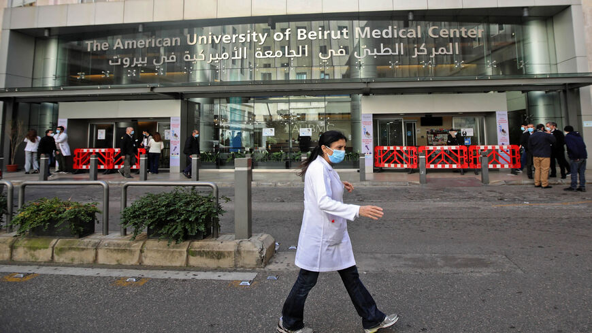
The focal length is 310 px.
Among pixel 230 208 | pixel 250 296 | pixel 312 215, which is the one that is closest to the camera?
pixel 312 215

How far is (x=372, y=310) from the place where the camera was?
2.36 metres

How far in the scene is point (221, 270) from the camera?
370cm

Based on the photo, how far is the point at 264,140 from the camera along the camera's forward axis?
1850 cm

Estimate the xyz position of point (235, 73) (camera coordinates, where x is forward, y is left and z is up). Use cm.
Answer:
(1784, 347, 528)

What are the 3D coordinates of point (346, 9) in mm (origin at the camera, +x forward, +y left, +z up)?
(17344, -2809, 8673)

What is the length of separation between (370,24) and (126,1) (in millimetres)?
14278

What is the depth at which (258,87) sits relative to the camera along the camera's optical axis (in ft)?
50.5

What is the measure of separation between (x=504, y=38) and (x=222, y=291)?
20.6 meters

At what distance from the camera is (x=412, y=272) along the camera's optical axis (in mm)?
3646

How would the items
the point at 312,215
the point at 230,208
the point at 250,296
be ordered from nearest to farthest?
the point at 312,215, the point at 250,296, the point at 230,208

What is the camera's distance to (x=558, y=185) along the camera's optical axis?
10.6m

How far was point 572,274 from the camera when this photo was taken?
11.4 feet

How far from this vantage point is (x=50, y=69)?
19047 millimetres

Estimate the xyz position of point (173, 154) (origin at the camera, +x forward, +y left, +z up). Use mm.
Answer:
(16750, 6573, 656)

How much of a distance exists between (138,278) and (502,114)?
1766 centimetres

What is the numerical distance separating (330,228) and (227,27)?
1876 cm

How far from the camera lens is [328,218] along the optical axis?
2369mm

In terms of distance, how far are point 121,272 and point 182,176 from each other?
11.6m

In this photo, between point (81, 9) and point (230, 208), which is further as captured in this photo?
point (81, 9)

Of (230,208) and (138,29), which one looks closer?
(230,208)

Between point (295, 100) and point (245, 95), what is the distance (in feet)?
10.4

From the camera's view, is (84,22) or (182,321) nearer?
(182,321)
